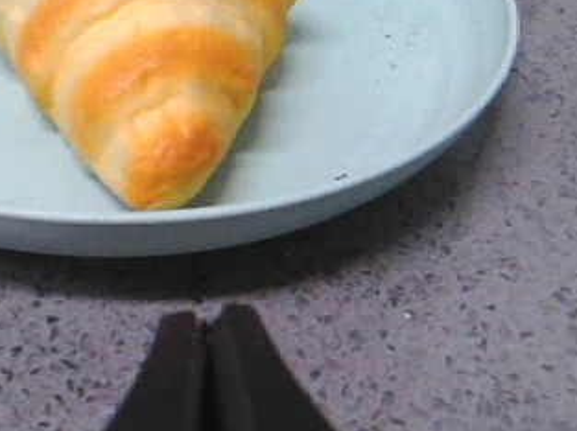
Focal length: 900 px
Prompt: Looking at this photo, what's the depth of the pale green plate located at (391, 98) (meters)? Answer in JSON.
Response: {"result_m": 0.233}

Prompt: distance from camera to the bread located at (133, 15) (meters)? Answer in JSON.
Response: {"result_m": 0.187}

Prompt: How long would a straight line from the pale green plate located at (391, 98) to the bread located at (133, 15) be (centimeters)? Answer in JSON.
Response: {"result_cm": 7.6}

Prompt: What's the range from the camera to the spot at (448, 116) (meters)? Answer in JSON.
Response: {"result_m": 0.214}

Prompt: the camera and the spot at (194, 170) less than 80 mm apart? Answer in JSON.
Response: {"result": false}

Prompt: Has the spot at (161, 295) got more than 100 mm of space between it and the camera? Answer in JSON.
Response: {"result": true}

